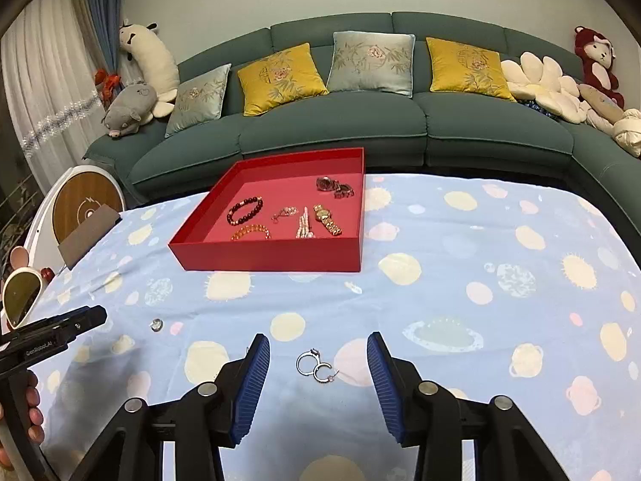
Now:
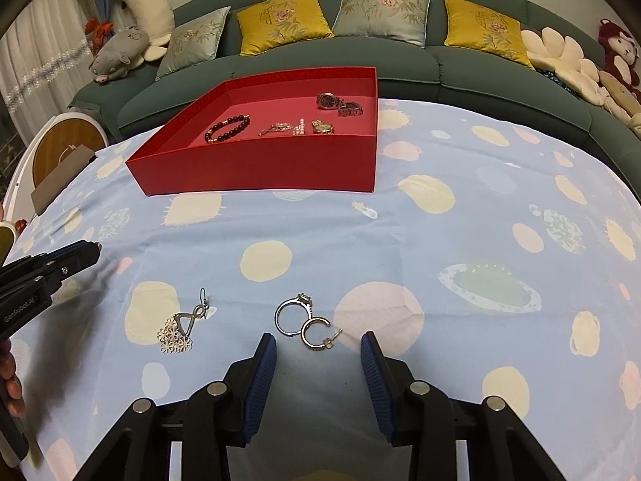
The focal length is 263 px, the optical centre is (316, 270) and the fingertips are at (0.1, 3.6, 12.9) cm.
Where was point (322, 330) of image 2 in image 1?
[327, 371]
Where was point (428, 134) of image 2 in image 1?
[406, 210]
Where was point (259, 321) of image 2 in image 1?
[286, 367]
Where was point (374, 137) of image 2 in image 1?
[360, 230]
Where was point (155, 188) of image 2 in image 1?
[194, 266]
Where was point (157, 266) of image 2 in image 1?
[205, 330]
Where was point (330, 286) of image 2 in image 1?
[331, 342]
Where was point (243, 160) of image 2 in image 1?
[265, 254]
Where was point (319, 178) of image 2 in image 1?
[320, 265]
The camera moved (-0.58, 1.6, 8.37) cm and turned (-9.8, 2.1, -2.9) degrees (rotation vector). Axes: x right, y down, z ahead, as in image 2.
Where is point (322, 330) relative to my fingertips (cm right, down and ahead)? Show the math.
Same point in image 1: (327, 371)
Lens distortion: too large to triangulate
Depth by eye: about 13.5 cm
Right of the camera = (x - centre x) * depth / focal length = (322 - 316) * 13.5 / 263 = 0.3 cm
Down from the camera = (y - centre y) * depth / focal length = (330 - 270) * 13.5 / 263 = 3.1 cm
Offset = (right, down, depth) - fingertips = (0.3, 3.1, 13.5) - (0.1, 3.6, 12.9) = (0.2, -0.5, 0.6) cm
Between the fingers? maybe
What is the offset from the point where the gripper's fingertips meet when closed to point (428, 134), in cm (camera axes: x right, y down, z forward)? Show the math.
Same point in image 1: (406, 210)
Lens distortion: too large to triangulate
Depth by eye: about 23.8 cm
Right of the camera: about 12.0 cm
Down from the camera: about -14.7 cm
Offset = (right, down, depth) - fingertips = (12.0, -14.7, 23.8) - (0.1, 3.6, 12.9) = (11.9, -18.3, 10.9) cm
Between the fingers? no
